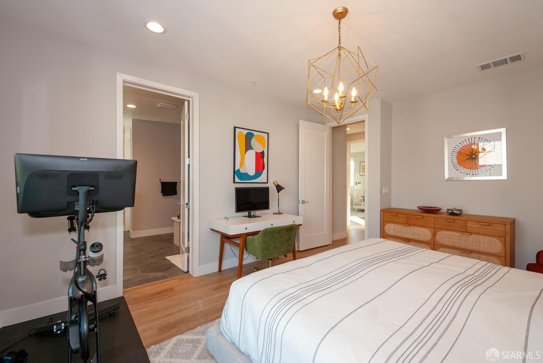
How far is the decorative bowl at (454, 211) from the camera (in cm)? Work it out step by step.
Edge pixels: (446, 211), (463, 212)
Real size ≈ 24.3 cm
Size in the image = sqrt((463 - 446)^2 + (212 - 211)^2) = 17 px
Focal length ≈ 230 px
Distance from the camera = focal length * real size / size in the image = 230 * 24.3 / 17 = 328.8 cm
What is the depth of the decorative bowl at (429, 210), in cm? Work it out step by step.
Edge pixels: (417, 207), (442, 209)
Real size ≈ 38.5 cm
Size in the image = sqrt((442 - 417)^2 + (209 - 207)^2) = 25 px
Distance from the camera = focal length * real size / size in the image = 230 * 38.5 / 25 = 354.2 cm
